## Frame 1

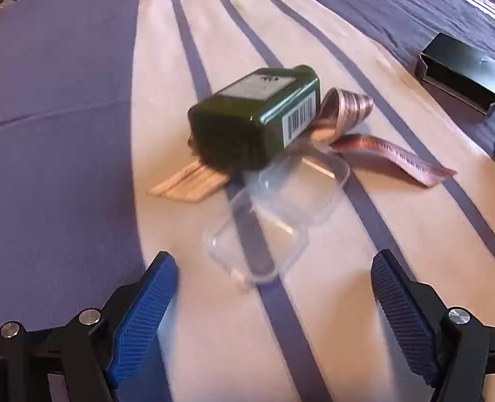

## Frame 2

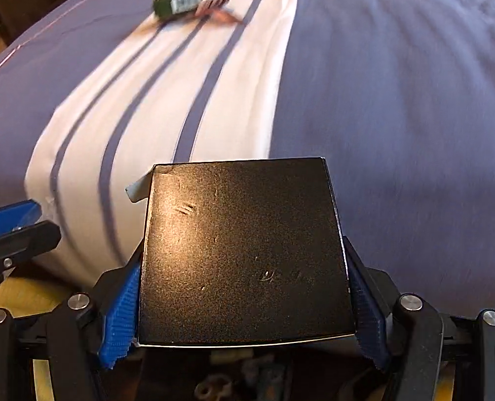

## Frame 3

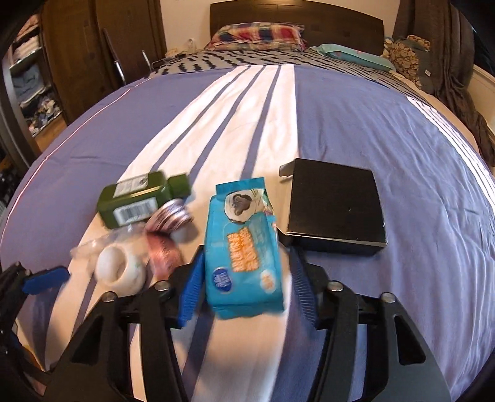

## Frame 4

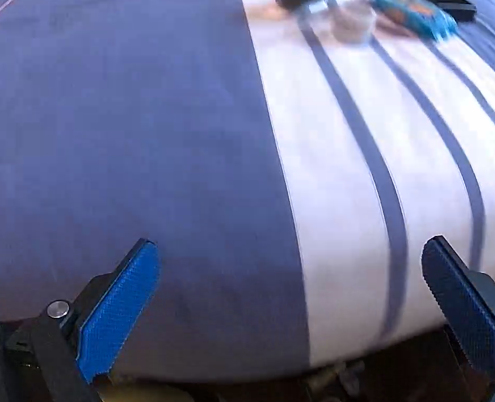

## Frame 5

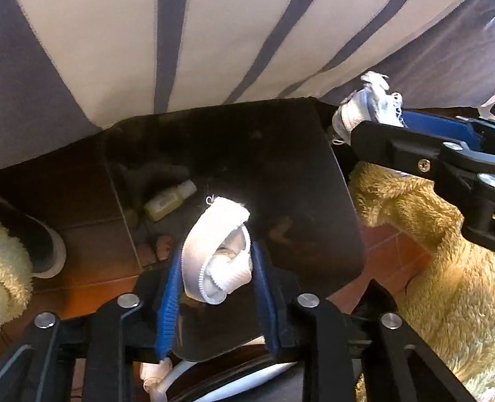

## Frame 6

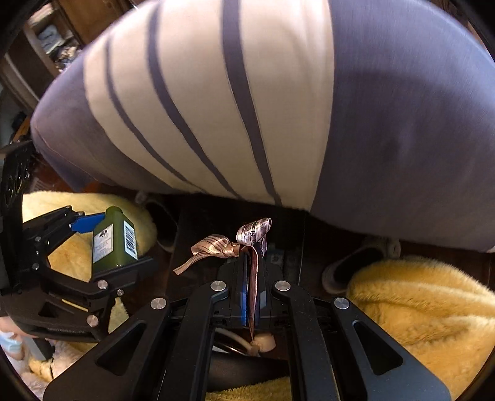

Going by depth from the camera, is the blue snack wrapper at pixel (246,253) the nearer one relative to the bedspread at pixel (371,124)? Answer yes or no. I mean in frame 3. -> yes
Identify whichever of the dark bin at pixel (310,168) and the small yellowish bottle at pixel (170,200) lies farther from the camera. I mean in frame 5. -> dark bin
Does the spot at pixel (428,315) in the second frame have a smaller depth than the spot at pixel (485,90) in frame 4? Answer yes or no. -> yes
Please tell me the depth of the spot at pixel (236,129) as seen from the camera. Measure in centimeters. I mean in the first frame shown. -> 11.9
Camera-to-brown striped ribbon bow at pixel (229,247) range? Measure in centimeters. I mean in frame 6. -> 12.3
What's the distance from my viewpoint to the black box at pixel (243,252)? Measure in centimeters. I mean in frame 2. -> 9.8
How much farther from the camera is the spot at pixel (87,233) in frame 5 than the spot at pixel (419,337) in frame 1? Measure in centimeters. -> 29.5
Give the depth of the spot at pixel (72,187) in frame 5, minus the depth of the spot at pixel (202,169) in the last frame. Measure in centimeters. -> 16.9
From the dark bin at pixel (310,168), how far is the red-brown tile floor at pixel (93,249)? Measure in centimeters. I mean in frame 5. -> 32.1
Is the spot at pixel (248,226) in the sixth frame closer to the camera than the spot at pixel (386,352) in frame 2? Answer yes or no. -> no
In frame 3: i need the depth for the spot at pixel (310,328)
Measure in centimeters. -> 8.8
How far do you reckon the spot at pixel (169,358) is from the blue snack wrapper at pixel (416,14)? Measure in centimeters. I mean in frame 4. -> 32.8
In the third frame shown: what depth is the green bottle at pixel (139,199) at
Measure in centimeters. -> 12.7
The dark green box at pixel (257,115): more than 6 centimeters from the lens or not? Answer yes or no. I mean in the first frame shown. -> yes
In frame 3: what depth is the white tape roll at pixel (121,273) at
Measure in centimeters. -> 10.1
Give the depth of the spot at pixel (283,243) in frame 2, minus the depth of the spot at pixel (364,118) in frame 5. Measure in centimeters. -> -3.8
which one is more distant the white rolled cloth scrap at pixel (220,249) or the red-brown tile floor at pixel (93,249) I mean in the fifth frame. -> red-brown tile floor
